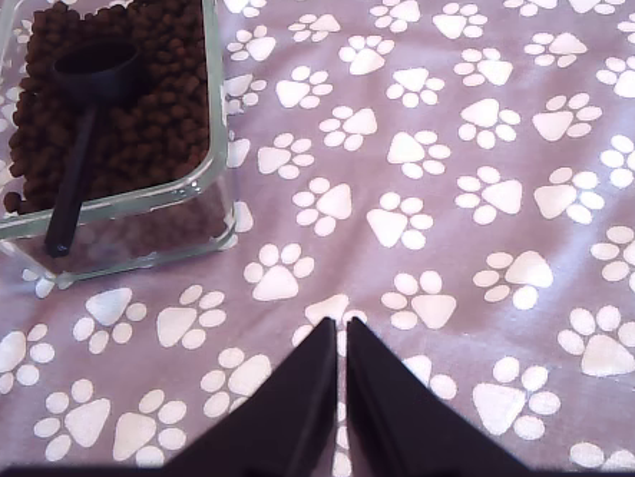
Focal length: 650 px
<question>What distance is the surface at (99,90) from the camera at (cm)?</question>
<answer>Around 32.1 centimetres.</answer>
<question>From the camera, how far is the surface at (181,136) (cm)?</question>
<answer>That's 31.0 centimetres.</answer>
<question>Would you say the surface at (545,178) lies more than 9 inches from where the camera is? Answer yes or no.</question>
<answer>Yes</answer>
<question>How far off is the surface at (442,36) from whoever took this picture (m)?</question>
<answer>Roughly 0.382 metres from the viewpoint.</answer>
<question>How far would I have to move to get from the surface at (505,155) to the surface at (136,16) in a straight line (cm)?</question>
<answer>I'd say 22.1 centimetres.</answer>
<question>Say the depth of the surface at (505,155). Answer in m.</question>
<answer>0.325 metres, roughly.</answer>
